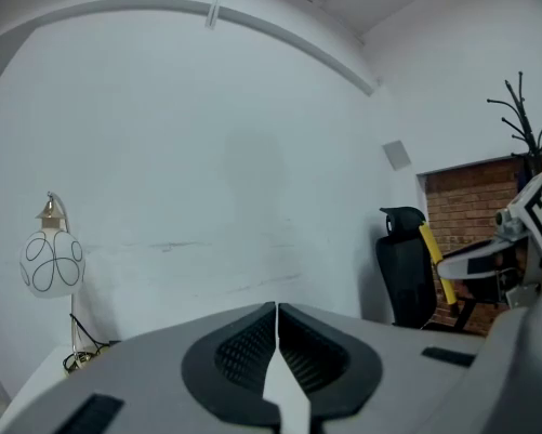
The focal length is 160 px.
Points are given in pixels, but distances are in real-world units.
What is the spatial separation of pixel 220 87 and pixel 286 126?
0.981ft

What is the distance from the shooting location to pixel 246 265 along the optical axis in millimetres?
502

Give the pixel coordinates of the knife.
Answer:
(431, 241)

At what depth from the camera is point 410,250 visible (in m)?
0.704

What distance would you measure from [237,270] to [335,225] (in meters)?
0.471

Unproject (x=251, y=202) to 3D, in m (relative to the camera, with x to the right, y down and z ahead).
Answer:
(-0.064, -0.046, 0.531)

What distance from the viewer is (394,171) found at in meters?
1.092

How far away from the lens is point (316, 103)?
2.420 feet

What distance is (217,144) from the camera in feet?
1.620

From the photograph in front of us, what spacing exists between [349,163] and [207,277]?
84.8cm

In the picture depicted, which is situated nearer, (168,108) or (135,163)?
(135,163)

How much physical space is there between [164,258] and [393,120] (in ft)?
5.546

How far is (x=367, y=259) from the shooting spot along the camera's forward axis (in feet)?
2.656

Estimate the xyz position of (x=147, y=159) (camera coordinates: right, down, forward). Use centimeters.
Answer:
(-35.3, -16.6, 39.6)

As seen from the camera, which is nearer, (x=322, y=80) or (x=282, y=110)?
(x=282, y=110)

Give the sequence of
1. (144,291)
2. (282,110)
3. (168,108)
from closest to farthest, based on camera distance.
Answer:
(144,291)
(168,108)
(282,110)

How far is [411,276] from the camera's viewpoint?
2.156 ft

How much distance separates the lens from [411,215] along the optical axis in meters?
0.739
